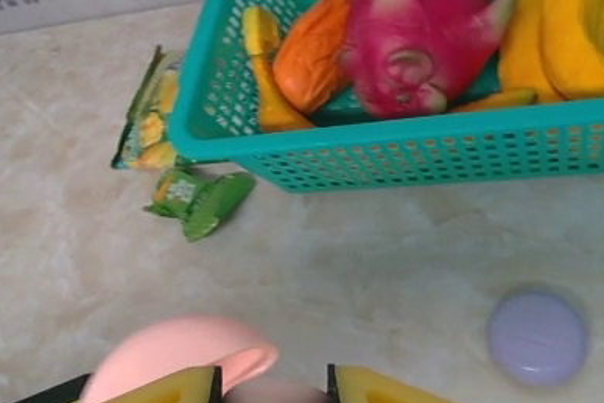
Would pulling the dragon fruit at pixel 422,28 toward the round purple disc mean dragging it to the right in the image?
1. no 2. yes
2

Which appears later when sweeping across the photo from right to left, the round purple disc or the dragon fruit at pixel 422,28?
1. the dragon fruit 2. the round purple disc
1

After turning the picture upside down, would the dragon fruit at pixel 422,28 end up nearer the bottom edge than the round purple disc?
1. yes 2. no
1

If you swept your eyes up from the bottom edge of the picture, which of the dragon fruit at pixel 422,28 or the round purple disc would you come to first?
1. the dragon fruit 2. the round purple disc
2

